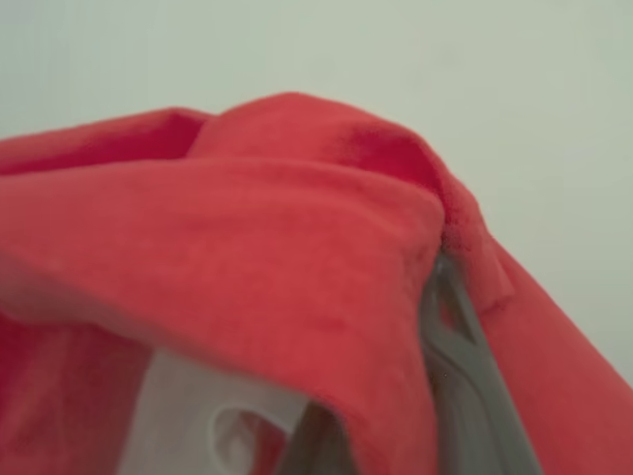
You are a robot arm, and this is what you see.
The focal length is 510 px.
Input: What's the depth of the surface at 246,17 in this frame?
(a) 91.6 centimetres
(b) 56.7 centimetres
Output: (b)
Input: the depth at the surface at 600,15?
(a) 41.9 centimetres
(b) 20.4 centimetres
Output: (a)
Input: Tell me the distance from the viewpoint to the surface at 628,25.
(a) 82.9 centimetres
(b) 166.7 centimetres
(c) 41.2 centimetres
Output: (c)
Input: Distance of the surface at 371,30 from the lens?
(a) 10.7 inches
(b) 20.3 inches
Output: (b)
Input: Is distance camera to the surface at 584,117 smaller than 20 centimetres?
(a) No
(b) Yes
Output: (a)
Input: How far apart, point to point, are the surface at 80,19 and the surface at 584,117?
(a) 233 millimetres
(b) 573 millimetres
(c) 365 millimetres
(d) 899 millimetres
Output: (b)
